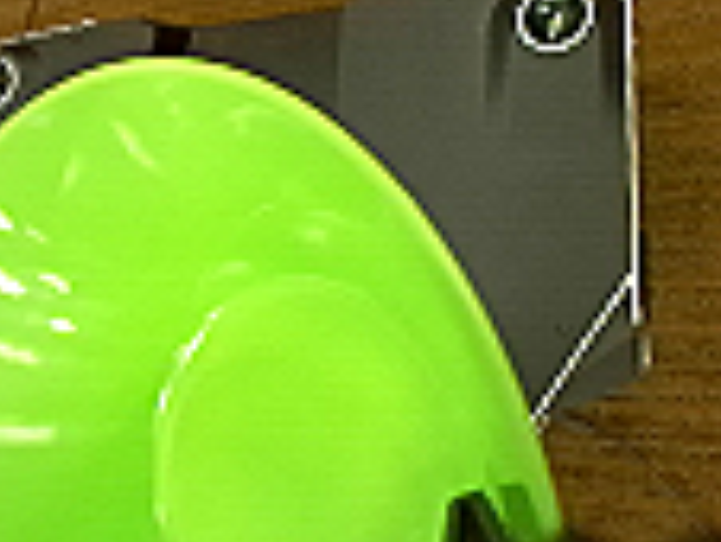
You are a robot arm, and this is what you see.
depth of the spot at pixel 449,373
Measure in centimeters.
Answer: 13.6cm or so.
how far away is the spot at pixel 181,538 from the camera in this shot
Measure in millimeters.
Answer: The spot at pixel 181,538 sits about 180mm away.
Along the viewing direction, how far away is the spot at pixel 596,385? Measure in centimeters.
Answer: Approximately 37.8cm.
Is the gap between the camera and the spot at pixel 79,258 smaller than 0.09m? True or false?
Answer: False
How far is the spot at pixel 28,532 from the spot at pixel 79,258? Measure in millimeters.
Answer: Just about 81mm.
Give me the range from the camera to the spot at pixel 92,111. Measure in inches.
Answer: Depth: 6.3in.
